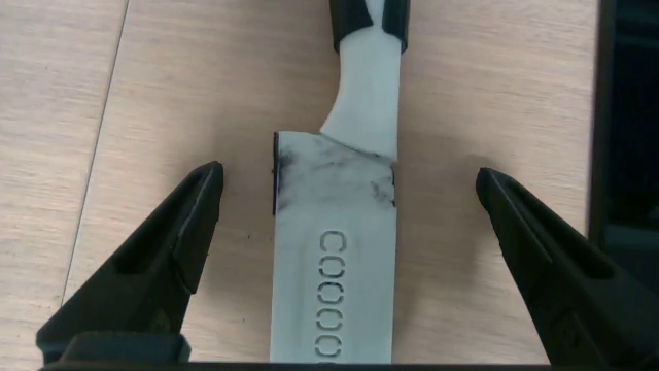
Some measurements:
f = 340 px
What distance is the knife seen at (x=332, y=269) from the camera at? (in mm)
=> 113 millimetres
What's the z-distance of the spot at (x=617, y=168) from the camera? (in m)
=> 0.13 metres
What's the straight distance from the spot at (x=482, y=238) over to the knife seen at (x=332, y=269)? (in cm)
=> 7 centimetres
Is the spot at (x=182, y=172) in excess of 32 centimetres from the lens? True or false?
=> False
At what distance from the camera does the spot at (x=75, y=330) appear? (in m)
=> 0.06 metres
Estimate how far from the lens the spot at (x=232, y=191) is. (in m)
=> 0.13 metres
